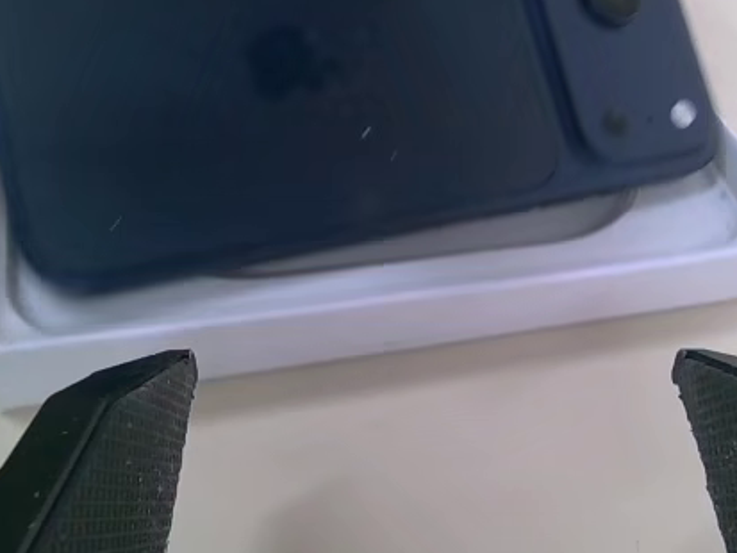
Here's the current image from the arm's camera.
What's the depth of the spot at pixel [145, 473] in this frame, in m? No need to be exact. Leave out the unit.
0.08

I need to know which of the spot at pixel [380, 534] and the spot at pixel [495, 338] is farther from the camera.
spot at pixel [495, 338]

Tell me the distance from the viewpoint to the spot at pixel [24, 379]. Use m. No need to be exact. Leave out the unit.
0.13

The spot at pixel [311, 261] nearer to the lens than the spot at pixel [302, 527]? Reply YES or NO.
NO

